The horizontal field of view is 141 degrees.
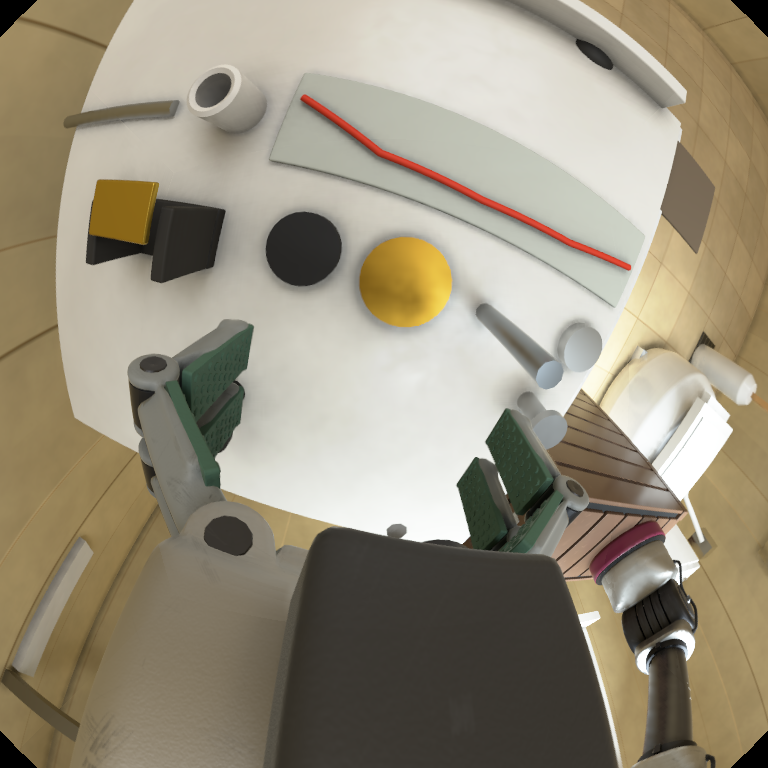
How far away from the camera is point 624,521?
40.9 cm

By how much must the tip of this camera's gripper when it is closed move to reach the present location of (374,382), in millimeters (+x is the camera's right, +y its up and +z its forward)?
(-1, 16, 135)

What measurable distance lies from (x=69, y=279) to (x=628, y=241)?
0.57 m

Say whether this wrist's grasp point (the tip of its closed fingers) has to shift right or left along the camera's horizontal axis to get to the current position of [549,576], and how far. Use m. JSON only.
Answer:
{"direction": "right", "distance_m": 0.026}

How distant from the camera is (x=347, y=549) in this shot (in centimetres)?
2.5

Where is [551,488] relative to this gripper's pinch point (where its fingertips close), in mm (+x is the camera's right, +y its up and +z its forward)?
(65, -22, -42)

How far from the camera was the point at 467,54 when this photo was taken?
0.14 m

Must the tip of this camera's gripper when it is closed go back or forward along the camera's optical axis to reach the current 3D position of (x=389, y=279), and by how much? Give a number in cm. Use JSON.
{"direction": "forward", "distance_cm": 8.1}

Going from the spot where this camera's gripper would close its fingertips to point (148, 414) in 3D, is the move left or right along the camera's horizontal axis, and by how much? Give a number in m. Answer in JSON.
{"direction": "left", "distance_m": 0.052}

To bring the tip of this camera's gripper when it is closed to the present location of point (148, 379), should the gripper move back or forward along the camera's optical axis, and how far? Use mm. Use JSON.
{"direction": "back", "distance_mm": 70}

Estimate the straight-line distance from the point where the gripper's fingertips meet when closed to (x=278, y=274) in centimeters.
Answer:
14.3

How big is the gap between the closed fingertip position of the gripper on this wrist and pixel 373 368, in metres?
0.13

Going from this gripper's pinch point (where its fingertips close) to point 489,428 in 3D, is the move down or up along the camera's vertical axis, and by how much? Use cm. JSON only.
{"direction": "down", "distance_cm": 3.0}

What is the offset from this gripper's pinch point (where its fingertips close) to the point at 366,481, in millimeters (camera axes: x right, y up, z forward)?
(-12, -91, 191)

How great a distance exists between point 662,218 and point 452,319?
59.15 inches

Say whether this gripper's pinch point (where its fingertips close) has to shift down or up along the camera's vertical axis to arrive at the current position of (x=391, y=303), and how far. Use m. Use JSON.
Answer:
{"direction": "up", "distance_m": 0.074}

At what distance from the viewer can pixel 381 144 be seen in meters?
0.17

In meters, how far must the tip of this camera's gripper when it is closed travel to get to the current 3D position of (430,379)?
0.14

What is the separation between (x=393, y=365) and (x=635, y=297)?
1.41 m

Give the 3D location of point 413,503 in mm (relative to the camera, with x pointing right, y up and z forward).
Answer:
(34, -139, 344)
